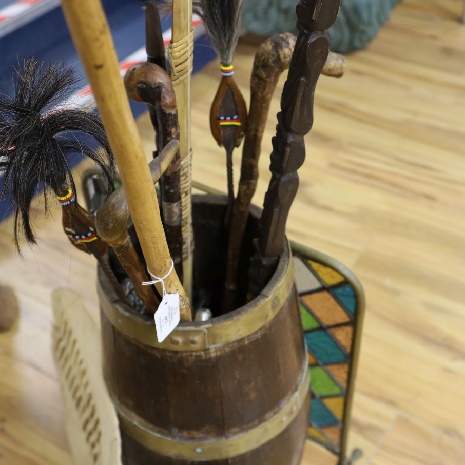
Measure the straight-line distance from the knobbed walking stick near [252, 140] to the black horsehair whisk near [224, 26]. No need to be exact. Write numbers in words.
seventeen centimetres
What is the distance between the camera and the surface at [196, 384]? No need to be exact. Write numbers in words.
one hundred thirty-five centimetres
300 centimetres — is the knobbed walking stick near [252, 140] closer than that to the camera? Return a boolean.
true
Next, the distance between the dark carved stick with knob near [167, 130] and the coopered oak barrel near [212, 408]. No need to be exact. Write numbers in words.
forty-one centimetres
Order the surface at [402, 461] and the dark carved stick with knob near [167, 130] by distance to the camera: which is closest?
the dark carved stick with knob near [167, 130]
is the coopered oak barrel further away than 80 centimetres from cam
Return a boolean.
true
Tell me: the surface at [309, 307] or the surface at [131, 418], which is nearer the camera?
the surface at [131, 418]
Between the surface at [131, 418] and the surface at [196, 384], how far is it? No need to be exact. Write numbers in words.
sixteen centimetres
